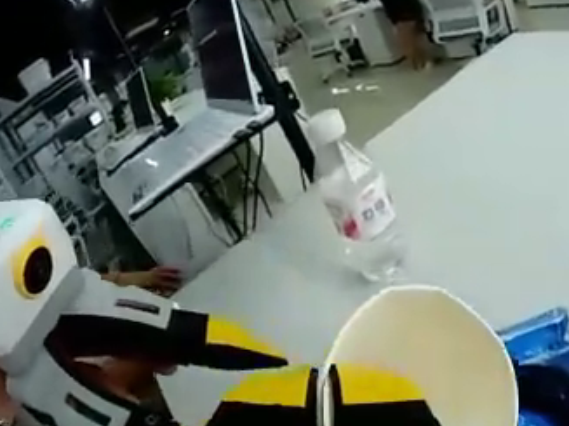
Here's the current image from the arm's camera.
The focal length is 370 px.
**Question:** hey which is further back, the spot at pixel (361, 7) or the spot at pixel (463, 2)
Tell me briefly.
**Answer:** The spot at pixel (361, 7) is more distant.

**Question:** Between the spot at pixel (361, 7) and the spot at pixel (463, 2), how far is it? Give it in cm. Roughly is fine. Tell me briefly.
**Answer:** Roughly 169cm.

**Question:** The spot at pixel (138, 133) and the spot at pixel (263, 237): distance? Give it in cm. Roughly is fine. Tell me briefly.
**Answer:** I'd say 119cm.

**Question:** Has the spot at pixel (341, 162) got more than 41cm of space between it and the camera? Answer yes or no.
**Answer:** no

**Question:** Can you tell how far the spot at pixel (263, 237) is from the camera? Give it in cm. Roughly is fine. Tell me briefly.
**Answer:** 54cm, roughly.

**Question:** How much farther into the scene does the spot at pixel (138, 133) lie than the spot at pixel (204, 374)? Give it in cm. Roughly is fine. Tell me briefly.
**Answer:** Looks like 113cm.

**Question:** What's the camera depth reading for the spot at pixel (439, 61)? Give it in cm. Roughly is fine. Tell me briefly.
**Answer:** Depth: 324cm.

